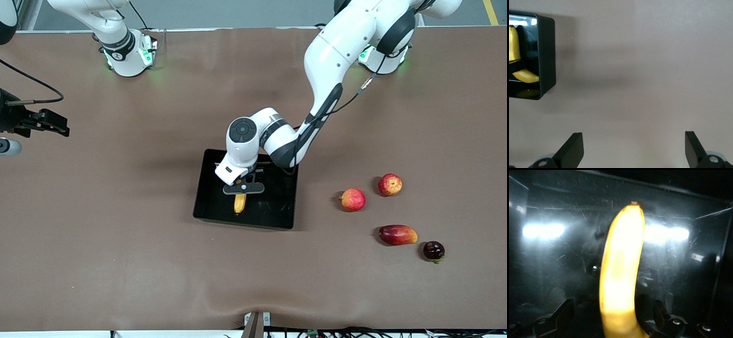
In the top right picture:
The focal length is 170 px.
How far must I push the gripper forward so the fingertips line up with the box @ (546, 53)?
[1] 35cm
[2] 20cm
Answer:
[1]
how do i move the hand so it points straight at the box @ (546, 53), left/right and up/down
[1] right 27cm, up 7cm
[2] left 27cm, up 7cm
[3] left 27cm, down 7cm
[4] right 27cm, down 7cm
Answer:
[2]
